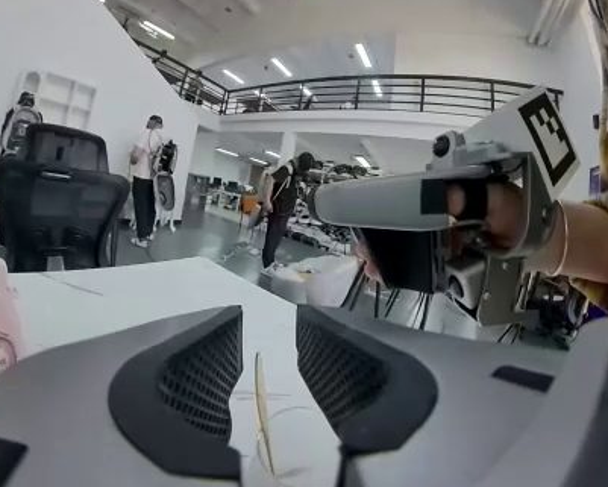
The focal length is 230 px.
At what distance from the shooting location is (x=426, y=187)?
0.121 metres

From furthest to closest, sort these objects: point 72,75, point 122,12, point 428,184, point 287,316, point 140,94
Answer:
point 122,12 > point 140,94 > point 72,75 > point 287,316 > point 428,184

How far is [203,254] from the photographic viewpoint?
9.295 feet

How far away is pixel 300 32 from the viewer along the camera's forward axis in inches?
149.92

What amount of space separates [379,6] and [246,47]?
131.58 inches

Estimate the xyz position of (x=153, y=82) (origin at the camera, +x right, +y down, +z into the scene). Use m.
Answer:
(-2.207, -2.324, 2.395)

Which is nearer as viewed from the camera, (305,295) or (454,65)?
(305,295)

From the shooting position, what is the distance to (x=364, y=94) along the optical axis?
3945 mm

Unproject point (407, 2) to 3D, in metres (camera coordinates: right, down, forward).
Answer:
(2.345, -4.689, 2.926)

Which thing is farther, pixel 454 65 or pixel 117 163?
pixel 454 65

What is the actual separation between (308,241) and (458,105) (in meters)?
3.881

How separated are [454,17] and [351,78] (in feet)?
8.472

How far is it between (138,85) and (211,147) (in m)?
3.239

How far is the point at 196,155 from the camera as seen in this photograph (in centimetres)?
506.2

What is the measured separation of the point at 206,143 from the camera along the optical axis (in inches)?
205.16

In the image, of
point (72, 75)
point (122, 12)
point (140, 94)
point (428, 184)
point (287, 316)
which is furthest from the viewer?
point (122, 12)

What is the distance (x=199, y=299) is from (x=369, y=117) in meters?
4.392

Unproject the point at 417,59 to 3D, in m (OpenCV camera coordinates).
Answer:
(2.364, -3.410, 3.385)

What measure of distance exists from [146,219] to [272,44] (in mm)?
4874

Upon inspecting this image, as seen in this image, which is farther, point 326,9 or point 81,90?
point 326,9

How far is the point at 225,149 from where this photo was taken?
223.96 inches

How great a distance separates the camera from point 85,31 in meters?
1.211

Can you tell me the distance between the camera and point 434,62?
3.302 m
